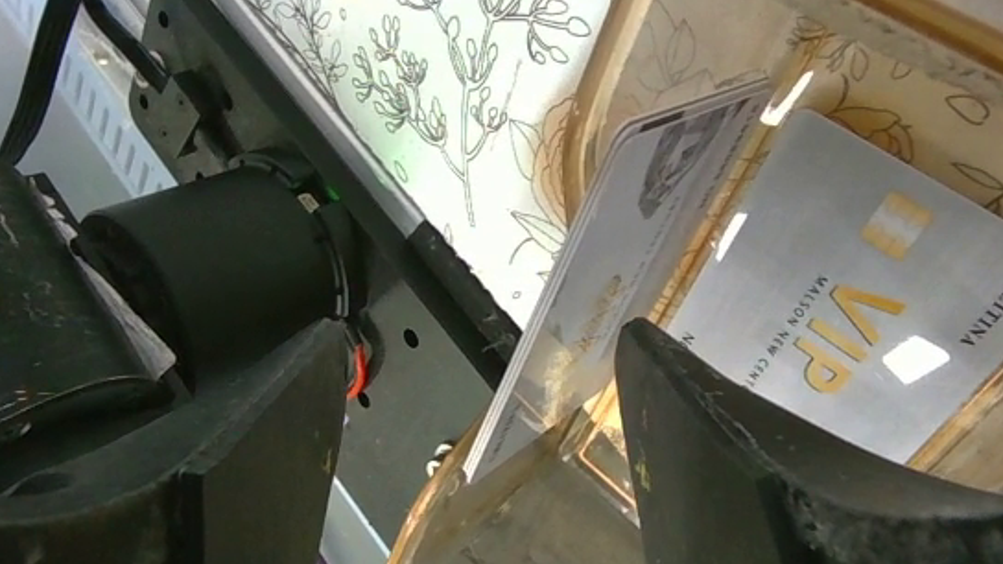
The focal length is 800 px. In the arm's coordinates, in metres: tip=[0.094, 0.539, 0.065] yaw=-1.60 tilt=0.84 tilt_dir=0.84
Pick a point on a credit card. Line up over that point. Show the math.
Credit card: at (637, 227)
Where the gripper would land: (630, 246)
Offset right in the image ≈ 0.021 m
Offset up in the image ≈ 0.021 m
Image right, in the arm's axes = (cos(yaw), sin(yaw)) = (cos(-1.60), sin(-1.60)) = (-0.029, -1.000)
Image up, in the arm's axes = (-sin(yaw), cos(yaw)) = (1.000, -0.029)
Move = offset right · image right + offset up · image up = 0.021 · (-0.029, -1.000) + 0.021 · (1.000, -0.029) = (0.020, -0.022) m
Target = tip + move = (0.094, 0.539) + (0.020, -0.022) = (0.114, 0.517) m
Distance to move = √(0.020² + (-0.022)²) = 0.030 m
Lined up before the move (within 0.02 m)? 0.030 ≥ 0.02, so no
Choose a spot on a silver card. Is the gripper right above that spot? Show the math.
Silver card: at (874, 306)
Where the gripper would land: (630, 246)
Offset right in the image ≈ 0.055 m
Offset up in the image ≈ 0.002 m
Image right, in the arm's axes = (cos(yaw), sin(yaw)) = (cos(-1.60), sin(-1.60)) = (-0.029, -1.000)
Image up, in the arm's axes = (-sin(yaw), cos(yaw)) = (1.000, -0.029)
Move = offset right · image right + offset up · image up = 0.055 · (-0.029, -1.000) + 0.002 · (1.000, -0.029) = (0.000, -0.055) m
Target = tip + move = (0.094, 0.539) + (0.000, -0.055) = (0.094, 0.484) m
Distance to move = √(0.000² + (-0.055)²) = 0.055 m
Lined up (within 0.02 m)? 0.055 ≥ 0.02, so no
